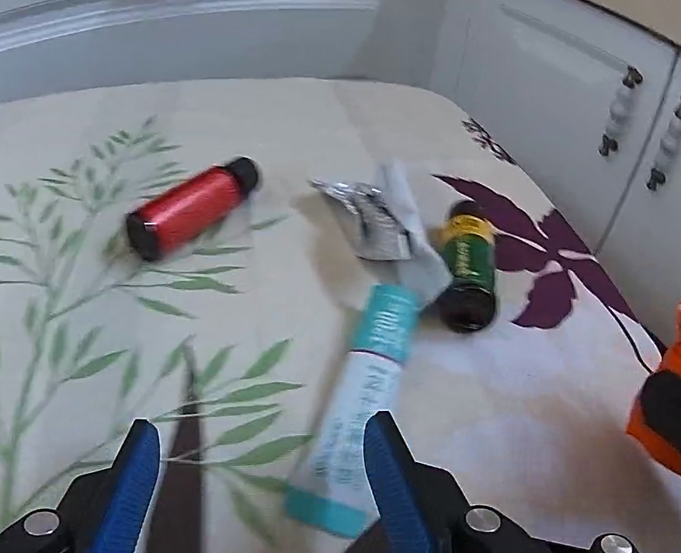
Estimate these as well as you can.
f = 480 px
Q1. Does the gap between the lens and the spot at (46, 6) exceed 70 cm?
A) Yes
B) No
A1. B

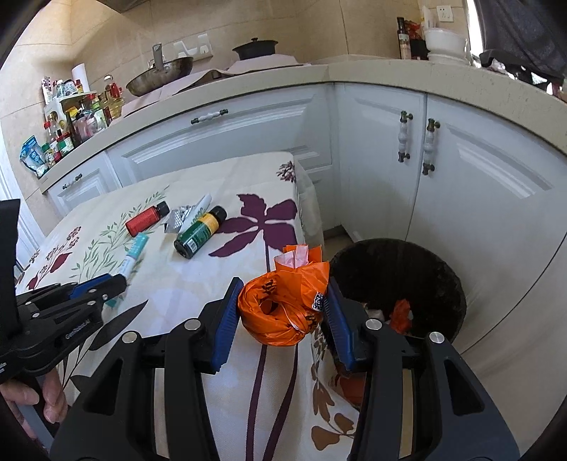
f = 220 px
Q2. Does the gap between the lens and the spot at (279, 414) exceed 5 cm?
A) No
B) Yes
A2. B

